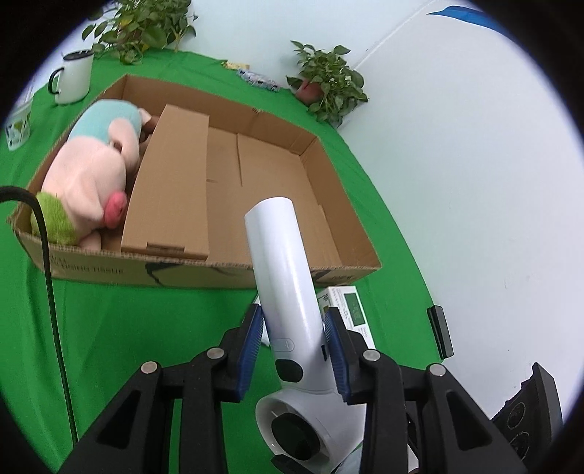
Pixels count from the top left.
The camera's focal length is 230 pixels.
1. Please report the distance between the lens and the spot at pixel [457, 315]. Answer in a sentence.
The camera is separated from the spot at pixel [457, 315] by 56.6 centimeters.
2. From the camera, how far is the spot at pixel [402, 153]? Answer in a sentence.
The camera sees the spot at pixel [402, 153] at a depth of 76.6 centimeters.
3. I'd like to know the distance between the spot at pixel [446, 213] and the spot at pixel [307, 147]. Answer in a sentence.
Between the spot at pixel [446, 213] and the spot at pixel [307, 147], the distance is 51.2 centimeters.
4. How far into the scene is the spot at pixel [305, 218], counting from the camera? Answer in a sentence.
Seen from the camera, the spot at pixel [305, 218] lies at a depth of 41.3 centimeters.
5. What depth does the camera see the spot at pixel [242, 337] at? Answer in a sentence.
Judging by eye, the spot at pixel [242, 337] is 8.5 centimeters from the camera.
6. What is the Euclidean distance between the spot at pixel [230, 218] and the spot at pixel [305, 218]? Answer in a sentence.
distance from the spot at pixel [230, 218] to the spot at pixel [305, 218] is roughly 15.1 centimeters
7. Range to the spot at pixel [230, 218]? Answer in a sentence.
From the lens, the spot at pixel [230, 218] is about 31.1 centimeters away.
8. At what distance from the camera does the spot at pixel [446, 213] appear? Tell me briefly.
The spot at pixel [446, 213] sits 62.6 centimeters from the camera.
